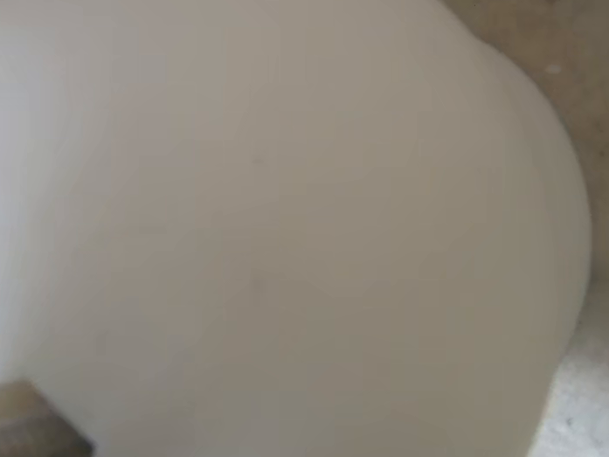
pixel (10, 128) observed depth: 0.06 meters
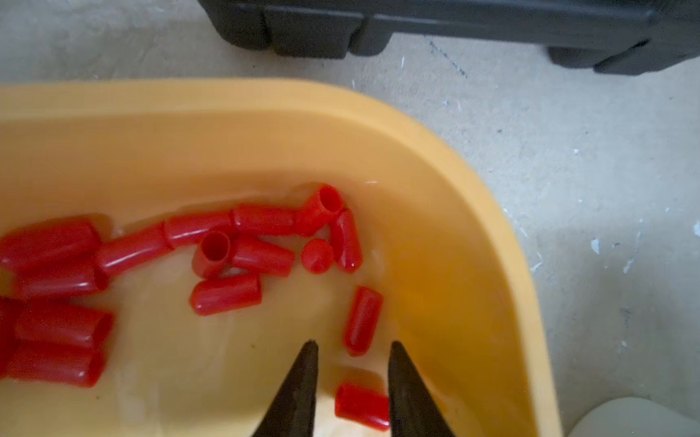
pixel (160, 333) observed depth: 0.10 meters
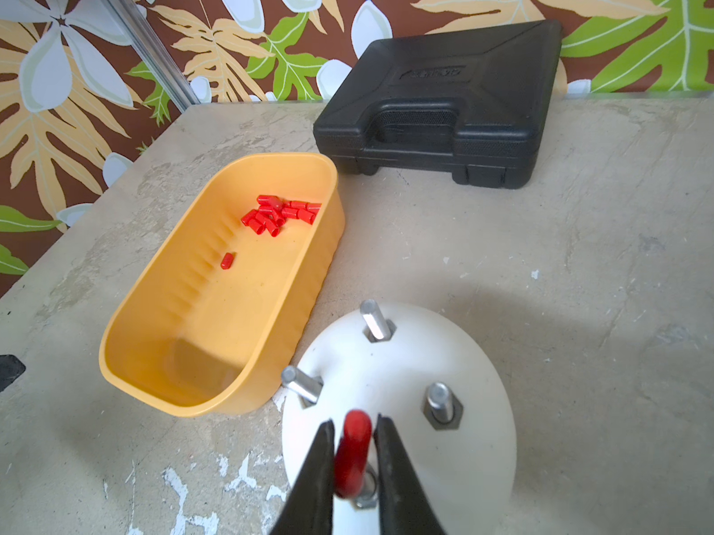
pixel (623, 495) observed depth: 0.17 meters
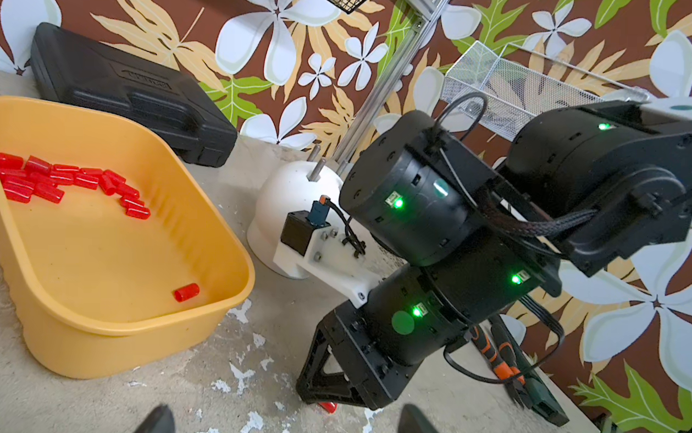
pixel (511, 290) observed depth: 0.23 meters
